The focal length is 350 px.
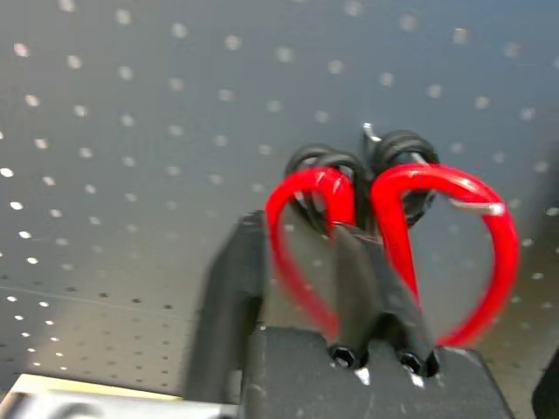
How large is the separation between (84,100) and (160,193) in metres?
0.06

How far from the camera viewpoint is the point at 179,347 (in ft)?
1.00

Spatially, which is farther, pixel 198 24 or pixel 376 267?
pixel 198 24

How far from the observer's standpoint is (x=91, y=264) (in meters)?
0.25

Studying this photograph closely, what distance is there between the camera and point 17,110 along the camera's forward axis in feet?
0.60

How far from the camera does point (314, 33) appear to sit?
0.494 ft

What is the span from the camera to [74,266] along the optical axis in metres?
0.26

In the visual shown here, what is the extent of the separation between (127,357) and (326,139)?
0.913ft

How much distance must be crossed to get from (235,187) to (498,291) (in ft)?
0.45

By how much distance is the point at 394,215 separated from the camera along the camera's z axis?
0.13m

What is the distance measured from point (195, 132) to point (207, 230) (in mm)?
67

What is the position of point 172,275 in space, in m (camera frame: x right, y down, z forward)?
(-0.075, 0.046, 0.251)

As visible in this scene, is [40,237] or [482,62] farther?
[40,237]

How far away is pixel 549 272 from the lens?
223 mm

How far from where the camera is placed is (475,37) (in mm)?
146

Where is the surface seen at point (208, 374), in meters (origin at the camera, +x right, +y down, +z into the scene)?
(-0.013, 0.031, 0.066)

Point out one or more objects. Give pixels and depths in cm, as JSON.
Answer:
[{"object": "red handles", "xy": [506, 255], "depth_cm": 12.1}, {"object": "black-handled scissors", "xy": [401, 150], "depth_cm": 15.4}]

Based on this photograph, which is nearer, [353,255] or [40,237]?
[353,255]
